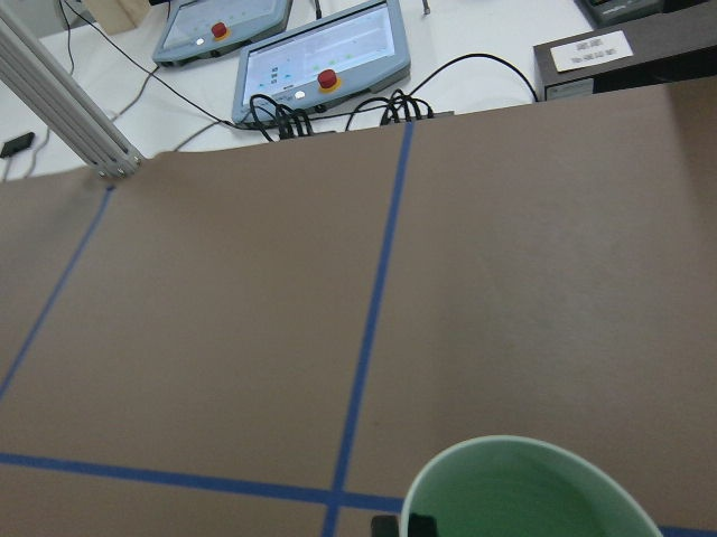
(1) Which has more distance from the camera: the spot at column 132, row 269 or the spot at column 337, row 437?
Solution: spot at column 132, row 269
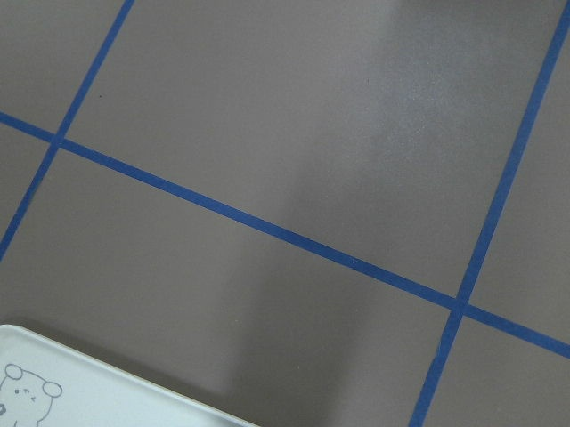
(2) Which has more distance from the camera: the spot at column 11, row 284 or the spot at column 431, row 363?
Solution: spot at column 11, row 284
